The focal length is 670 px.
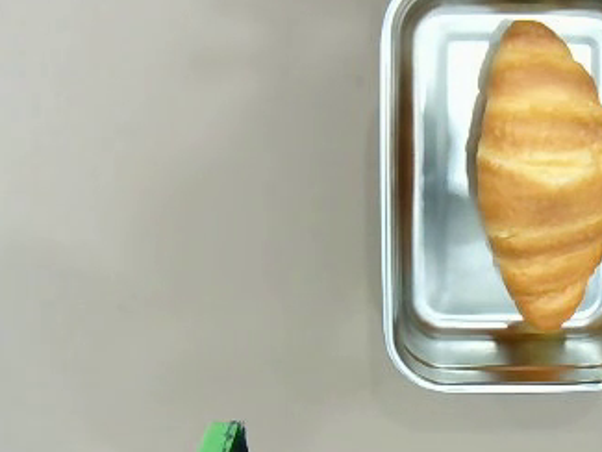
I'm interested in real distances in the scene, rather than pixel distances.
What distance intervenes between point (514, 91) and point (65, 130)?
0.766 feet

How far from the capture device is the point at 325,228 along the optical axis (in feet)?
1.111

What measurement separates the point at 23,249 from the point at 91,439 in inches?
4.96

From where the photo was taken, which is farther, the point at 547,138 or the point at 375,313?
the point at 375,313

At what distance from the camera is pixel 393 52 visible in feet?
0.922

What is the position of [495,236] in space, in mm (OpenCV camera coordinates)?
(88, 4, 295)

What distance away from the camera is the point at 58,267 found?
0.373m

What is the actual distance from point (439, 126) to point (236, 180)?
4.15 inches

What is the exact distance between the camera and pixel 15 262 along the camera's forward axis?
1.241 ft

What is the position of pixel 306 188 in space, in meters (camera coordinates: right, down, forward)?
(0.002, -0.019, 0.335)

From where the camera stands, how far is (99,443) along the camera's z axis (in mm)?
399

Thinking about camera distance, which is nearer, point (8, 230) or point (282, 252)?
point (282, 252)

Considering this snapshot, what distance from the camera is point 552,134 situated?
0.876ft

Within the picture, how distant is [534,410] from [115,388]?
24.3 cm

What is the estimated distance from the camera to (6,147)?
362 millimetres

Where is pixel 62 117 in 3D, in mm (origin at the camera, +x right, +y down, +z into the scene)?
(-132, -59, 351)

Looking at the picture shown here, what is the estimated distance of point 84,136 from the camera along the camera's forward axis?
0.351m

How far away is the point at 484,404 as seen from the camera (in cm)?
34.7

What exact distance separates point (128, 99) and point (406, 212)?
0.508 ft

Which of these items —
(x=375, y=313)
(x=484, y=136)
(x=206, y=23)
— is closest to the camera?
(x=484, y=136)

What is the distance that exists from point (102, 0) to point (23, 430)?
0.274 metres

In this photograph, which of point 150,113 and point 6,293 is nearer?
point 150,113

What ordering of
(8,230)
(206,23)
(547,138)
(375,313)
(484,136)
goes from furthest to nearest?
(8,230), (375,313), (206,23), (484,136), (547,138)
